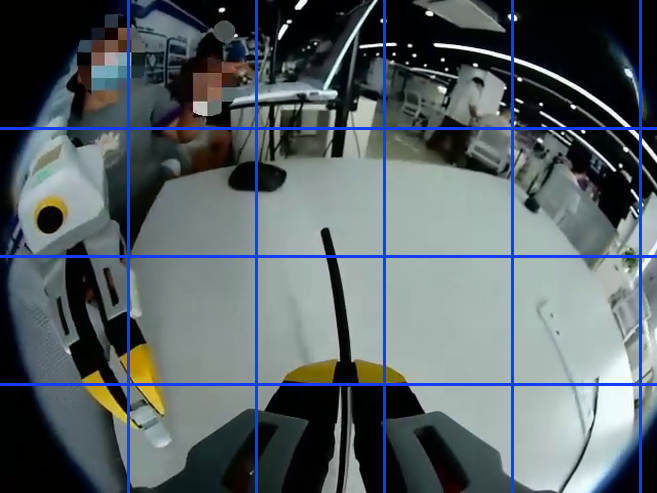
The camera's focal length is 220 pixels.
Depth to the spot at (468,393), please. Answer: The spot at (468,393) sits 0.147 meters from the camera.
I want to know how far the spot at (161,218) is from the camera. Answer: The spot at (161,218) appears at a camera distance of 0.249 meters.
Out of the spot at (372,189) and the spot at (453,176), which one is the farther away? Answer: Between the spot at (372,189) and the spot at (453,176), the object deeper in the scene is the spot at (453,176).
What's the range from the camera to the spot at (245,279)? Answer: The range from the camera to the spot at (245,279) is 0.207 meters.
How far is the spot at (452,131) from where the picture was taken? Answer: The scene depth at the spot at (452,131) is 2.465 meters.
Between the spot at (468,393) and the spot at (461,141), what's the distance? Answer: Straight-line distance, the spot at (468,393) to the spot at (461,141): 3.290 meters.
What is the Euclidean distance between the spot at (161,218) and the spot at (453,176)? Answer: Between the spot at (161,218) and the spot at (453,176), the distance is 0.648 meters.
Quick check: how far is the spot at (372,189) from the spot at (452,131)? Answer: Between the spot at (372,189) and the spot at (452,131), the distance is 3.133 meters.
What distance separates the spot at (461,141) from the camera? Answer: The estimated depth of the spot at (461,141) from the camera is 2.406 meters.
